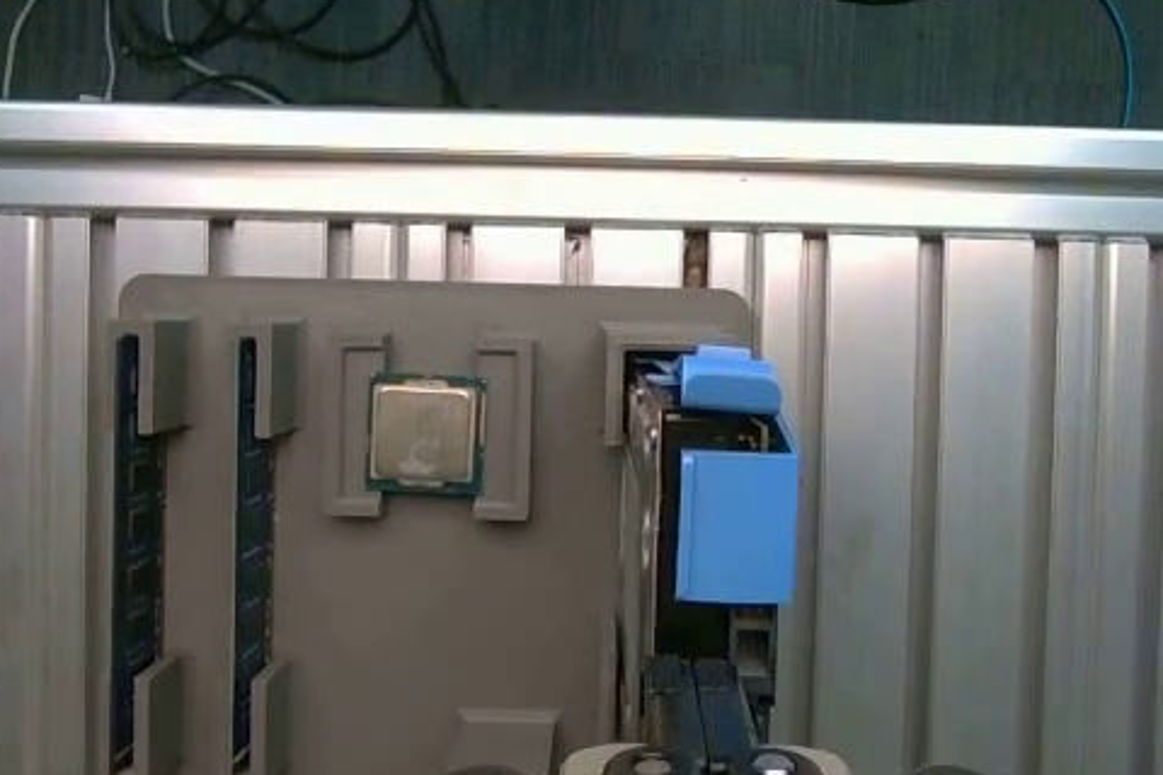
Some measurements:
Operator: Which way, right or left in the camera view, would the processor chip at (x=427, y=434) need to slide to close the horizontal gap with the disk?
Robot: right
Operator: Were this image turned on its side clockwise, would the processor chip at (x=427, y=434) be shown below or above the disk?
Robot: above
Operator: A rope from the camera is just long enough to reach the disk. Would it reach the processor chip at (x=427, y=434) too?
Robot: no
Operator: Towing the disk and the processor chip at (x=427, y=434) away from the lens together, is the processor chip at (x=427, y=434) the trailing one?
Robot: no
